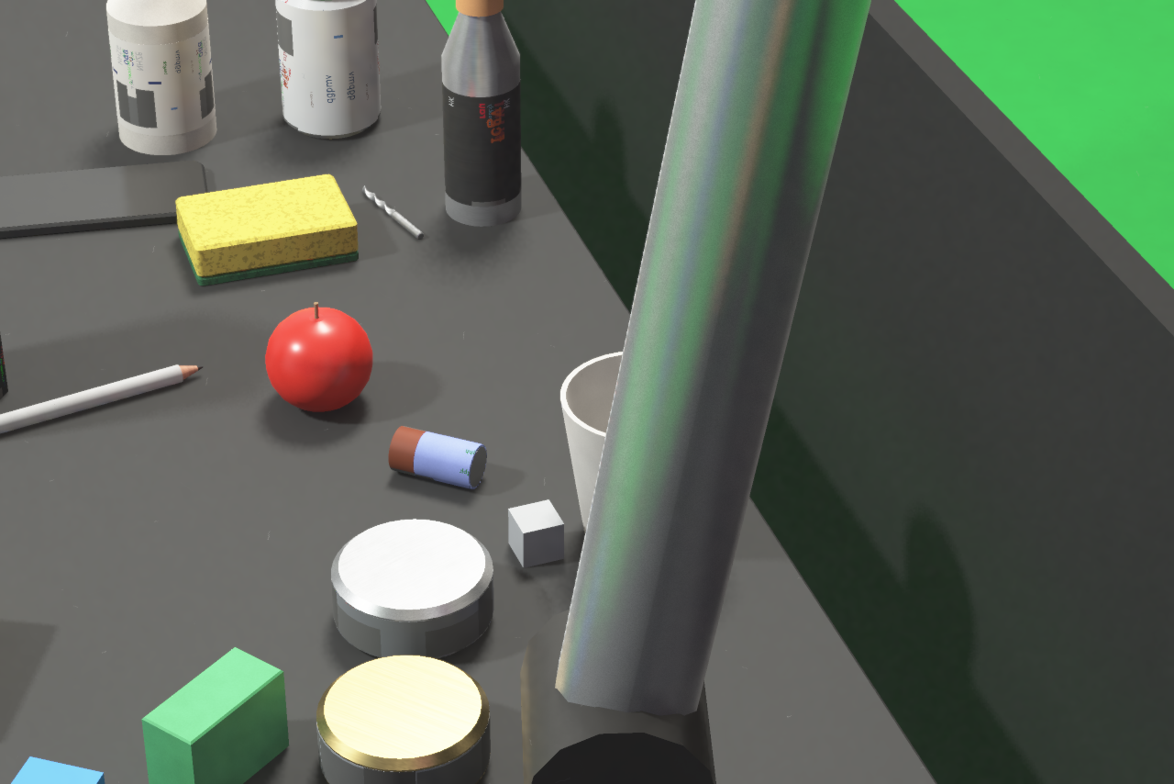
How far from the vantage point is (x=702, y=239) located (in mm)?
1064

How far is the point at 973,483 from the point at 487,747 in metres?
0.335

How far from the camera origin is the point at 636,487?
1133 mm

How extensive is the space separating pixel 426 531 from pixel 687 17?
515 millimetres

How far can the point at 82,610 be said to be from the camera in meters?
1.463

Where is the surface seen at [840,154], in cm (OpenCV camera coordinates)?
(14.9, -13.9, 161.8)

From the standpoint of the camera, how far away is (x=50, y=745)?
137.4 centimetres

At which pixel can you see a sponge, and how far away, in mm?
[266,229], 1734 mm

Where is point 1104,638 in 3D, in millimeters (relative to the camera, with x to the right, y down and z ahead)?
(262, 125, 1394)

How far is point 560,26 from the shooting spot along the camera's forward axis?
2.121m

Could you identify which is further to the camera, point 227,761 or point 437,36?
point 437,36

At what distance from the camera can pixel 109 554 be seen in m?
1.504

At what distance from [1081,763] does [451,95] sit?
59.9 centimetres

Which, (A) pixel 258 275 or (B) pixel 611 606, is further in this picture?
(A) pixel 258 275

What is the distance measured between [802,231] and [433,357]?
0.623 m

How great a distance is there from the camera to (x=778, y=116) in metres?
1.031

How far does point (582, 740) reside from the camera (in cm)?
118.2

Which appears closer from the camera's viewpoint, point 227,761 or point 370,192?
point 227,761
